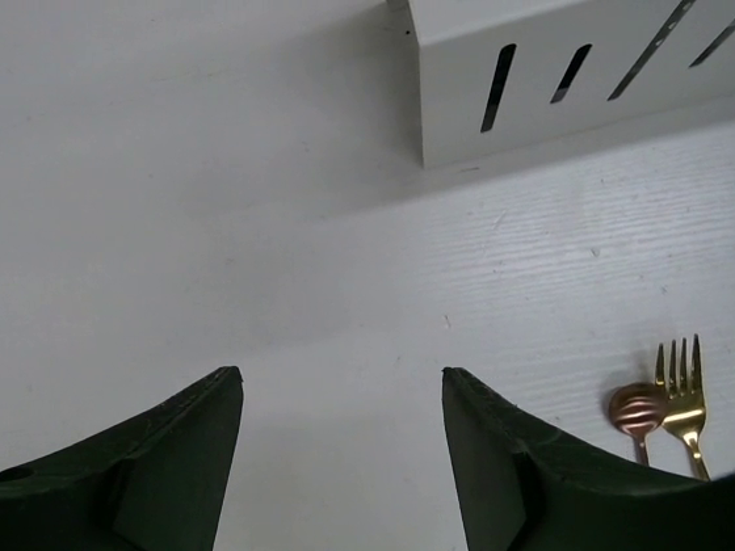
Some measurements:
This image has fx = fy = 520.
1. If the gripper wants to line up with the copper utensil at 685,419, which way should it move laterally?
right
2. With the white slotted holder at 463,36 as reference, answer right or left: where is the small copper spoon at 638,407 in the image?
right
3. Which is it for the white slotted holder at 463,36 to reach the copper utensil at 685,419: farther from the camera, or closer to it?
farther
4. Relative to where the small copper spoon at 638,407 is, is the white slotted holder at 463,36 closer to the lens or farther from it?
closer
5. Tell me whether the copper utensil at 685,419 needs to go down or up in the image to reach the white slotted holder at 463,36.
up
